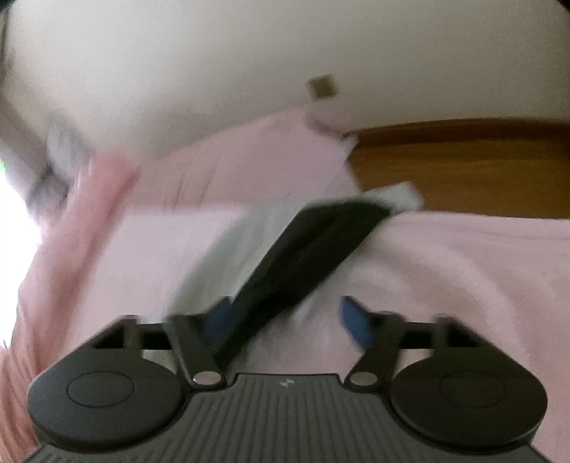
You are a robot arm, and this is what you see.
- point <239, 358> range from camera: 8.0 inches
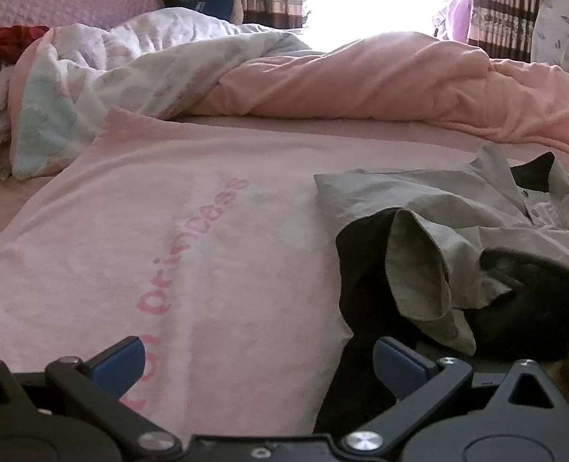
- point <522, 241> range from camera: 11.8 inches
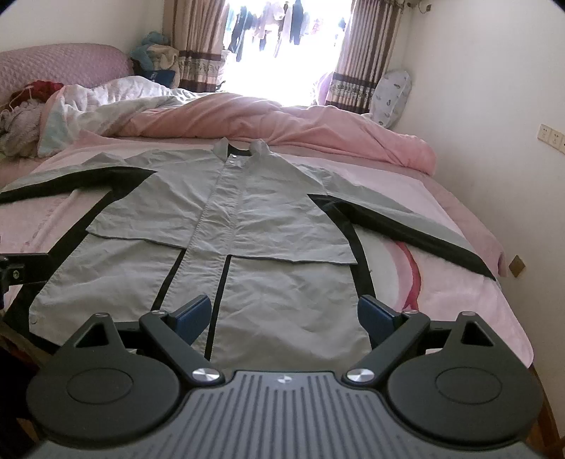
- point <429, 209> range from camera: 27.7 inches
